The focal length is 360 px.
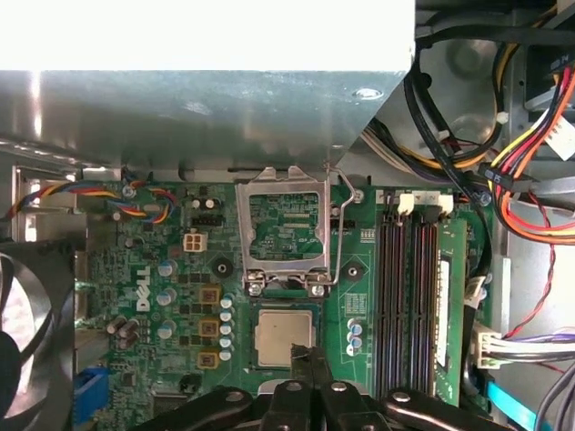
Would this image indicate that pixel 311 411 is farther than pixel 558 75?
No

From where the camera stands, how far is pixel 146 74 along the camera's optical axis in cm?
7.2

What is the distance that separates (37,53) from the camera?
0.226ft

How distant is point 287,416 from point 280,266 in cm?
12.1

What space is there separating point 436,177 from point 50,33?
185mm

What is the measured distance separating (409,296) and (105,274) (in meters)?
0.180

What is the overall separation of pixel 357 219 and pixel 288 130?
10.6 cm

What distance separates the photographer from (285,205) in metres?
0.211

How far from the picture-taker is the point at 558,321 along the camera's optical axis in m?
0.216

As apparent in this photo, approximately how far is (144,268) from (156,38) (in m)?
0.169

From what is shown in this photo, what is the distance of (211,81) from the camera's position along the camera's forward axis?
0.075 meters

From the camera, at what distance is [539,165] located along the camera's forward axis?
21.1cm

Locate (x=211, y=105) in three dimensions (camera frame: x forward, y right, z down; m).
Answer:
(0.091, -0.019, -0.028)

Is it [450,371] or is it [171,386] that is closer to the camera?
[450,371]

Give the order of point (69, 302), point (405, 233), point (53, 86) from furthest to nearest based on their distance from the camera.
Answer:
point (405, 233), point (69, 302), point (53, 86)

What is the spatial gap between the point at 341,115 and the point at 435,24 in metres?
0.165

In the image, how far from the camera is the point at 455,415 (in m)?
0.091

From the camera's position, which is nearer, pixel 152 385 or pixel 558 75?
pixel 558 75

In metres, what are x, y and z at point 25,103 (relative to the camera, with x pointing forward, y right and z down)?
(0.093, -0.068, -0.029)

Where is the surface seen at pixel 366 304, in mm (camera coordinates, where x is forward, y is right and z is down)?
(209, 46, 52)

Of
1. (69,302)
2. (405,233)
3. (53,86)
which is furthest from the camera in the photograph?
(405,233)

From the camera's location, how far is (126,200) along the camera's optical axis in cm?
21.3

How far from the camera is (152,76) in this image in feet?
0.238
